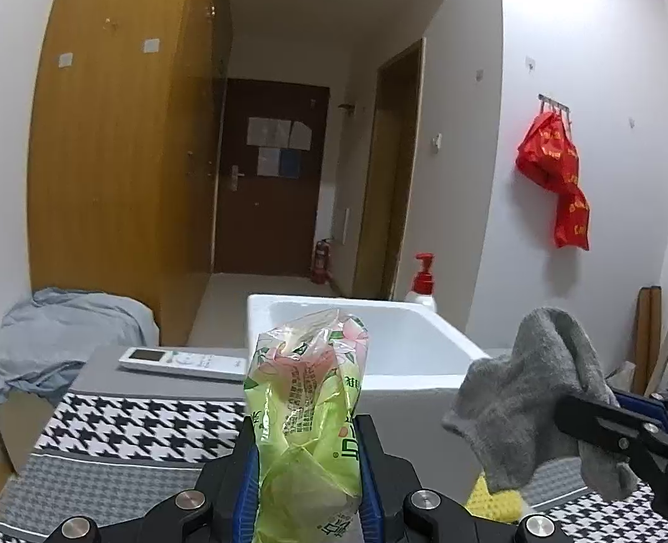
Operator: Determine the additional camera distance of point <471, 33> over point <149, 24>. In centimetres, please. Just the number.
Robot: 43.4
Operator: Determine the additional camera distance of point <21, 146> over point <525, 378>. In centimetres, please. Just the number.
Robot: 88.4
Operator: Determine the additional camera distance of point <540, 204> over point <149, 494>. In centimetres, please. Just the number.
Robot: 125.1
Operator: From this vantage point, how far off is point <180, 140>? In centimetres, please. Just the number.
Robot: 156.4
